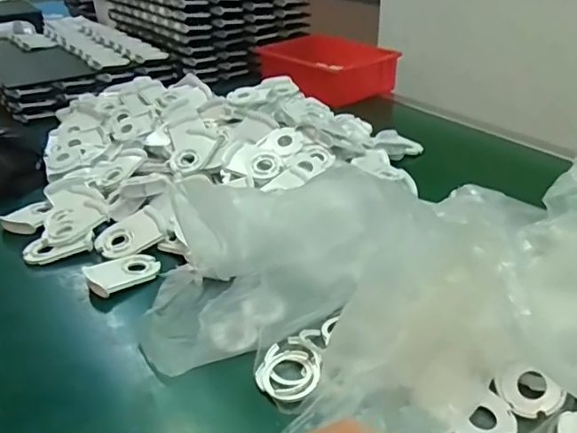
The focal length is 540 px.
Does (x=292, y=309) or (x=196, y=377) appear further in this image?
(x=292, y=309)

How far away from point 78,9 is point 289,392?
2162 mm

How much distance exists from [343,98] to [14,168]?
712 millimetres

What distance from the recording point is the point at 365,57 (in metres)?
1.234

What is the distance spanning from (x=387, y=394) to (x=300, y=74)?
3.061 feet

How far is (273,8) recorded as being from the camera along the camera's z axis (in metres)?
1.378

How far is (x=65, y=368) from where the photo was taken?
509mm

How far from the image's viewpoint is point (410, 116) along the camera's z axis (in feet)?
4.207

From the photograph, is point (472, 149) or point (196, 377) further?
point (472, 149)

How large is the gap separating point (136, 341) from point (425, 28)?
4.388 ft

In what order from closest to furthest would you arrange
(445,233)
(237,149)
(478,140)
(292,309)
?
(445,233)
(292,309)
(237,149)
(478,140)

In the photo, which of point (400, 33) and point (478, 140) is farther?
point (400, 33)

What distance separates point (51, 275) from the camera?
64.1cm

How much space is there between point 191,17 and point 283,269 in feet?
2.931

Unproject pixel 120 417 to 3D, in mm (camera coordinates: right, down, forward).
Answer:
(-144, 172, 461)

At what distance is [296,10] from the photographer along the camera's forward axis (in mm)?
1426

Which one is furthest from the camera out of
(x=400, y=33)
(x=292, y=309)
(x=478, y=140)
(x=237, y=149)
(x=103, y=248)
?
(x=400, y=33)

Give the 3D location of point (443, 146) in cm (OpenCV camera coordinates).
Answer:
(37.9, -17.1, 131.8)

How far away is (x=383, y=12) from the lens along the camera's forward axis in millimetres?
1592

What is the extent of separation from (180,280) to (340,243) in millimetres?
178

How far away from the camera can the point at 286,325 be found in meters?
0.532

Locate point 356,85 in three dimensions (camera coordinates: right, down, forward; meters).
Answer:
(0.156, -0.301, 1.237)

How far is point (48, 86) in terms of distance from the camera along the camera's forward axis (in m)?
1.095
